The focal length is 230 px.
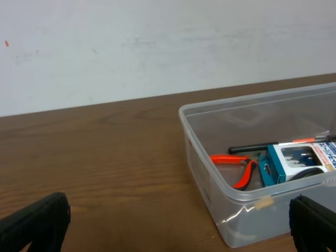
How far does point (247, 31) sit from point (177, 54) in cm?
18.7

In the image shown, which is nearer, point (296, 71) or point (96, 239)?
point (96, 239)

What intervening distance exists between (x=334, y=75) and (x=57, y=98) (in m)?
0.788

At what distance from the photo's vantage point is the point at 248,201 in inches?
7.73

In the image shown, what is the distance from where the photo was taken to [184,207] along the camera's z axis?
0.990 feet

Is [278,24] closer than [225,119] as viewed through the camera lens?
No

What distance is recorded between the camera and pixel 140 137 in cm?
45.3

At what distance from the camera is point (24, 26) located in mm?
483

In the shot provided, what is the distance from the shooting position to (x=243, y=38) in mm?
568

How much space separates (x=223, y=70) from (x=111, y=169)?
393mm

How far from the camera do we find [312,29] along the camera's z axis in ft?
1.937

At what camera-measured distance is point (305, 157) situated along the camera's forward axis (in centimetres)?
31.8

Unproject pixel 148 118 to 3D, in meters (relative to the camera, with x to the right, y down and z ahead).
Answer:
(-0.044, -0.017, 0.517)

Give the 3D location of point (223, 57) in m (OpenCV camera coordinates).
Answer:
(0.145, -0.177, 0.583)

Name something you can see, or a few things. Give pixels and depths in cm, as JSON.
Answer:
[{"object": "white wall", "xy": [164, 43], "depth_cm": 54.0}]

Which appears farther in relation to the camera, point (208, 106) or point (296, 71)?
point (296, 71)

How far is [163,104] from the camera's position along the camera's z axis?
22.58 inches

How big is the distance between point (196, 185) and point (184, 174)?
0.099ft
